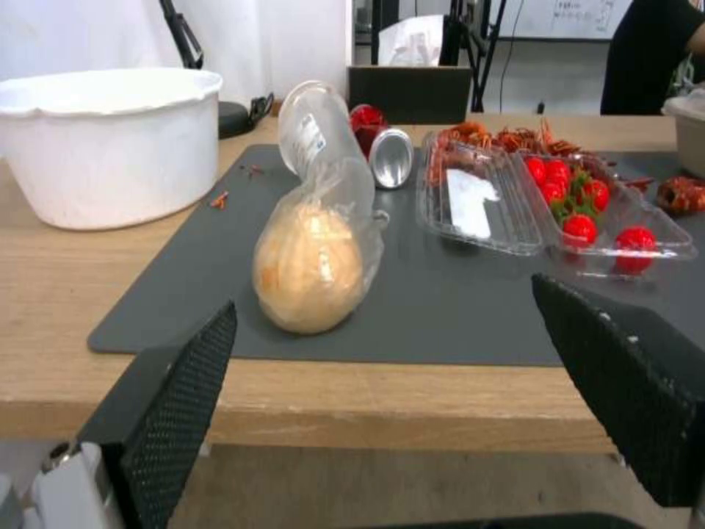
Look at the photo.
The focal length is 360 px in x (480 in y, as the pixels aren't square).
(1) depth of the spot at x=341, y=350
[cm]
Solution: 22.8 centimetres
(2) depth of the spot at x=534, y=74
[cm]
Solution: 262.9 centimetres
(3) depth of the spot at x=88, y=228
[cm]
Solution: 34.9 centimetres
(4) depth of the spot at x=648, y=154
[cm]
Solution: 55.2 centimetres
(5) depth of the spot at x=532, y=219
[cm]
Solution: 31.8 centimetres
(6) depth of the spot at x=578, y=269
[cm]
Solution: 28.9 centimetres
